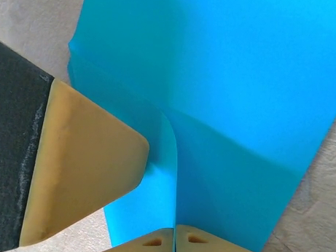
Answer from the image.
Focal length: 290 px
Q: If you measured straight from pixel 311,58 to pixel 110,83 with a ruler, what would you get, in centimeters? Roughly is fine.
A: Close to 7 cm.
Q: what depth is the paper at 249,72 at
Measure in centimeters. Roughly is fine.
A: Depth: 8 cm.
Q: is pixel 311,58 behind pixel 151,225 depth-wise
A: No
Q: What is the distance between the camera and pixel 191,106, in centimeters? Roughly is fine.
A: The depth is 9 cm.
